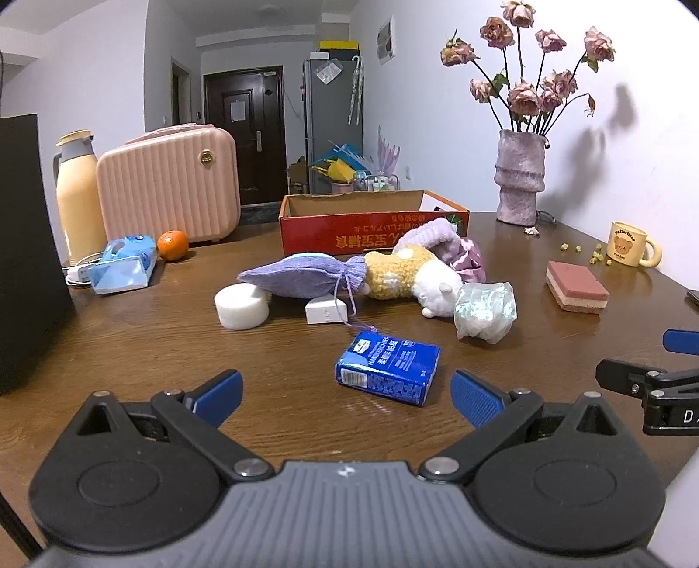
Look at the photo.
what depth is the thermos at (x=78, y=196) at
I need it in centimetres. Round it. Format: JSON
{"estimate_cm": 50}

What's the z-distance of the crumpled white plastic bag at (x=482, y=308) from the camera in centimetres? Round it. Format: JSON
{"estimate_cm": 28}

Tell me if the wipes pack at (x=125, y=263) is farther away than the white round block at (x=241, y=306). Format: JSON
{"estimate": true}

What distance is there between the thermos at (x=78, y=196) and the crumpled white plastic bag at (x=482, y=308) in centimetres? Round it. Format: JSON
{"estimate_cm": 77}

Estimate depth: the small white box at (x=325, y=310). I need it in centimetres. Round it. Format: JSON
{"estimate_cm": 34}

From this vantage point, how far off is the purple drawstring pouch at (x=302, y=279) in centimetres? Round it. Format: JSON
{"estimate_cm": 34}

